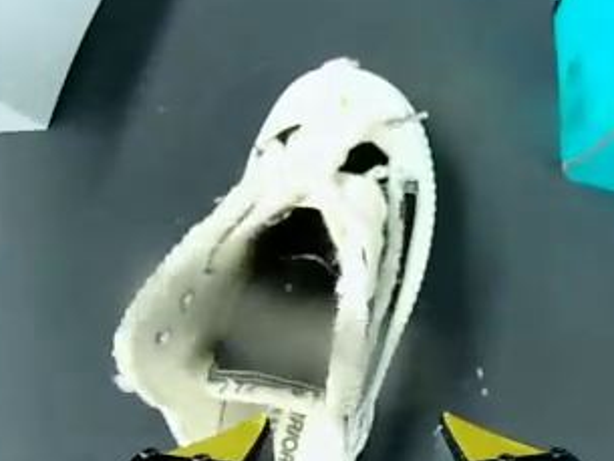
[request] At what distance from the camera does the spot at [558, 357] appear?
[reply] about 20.6 cm
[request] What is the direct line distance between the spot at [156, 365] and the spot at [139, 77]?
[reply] about 21.9 cm
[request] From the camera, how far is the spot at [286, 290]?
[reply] about 17.9 cm
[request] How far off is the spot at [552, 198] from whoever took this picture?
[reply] about 22.2 cm
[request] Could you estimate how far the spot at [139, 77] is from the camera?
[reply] about 28.4 cm
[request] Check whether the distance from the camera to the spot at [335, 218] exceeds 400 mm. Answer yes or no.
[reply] no
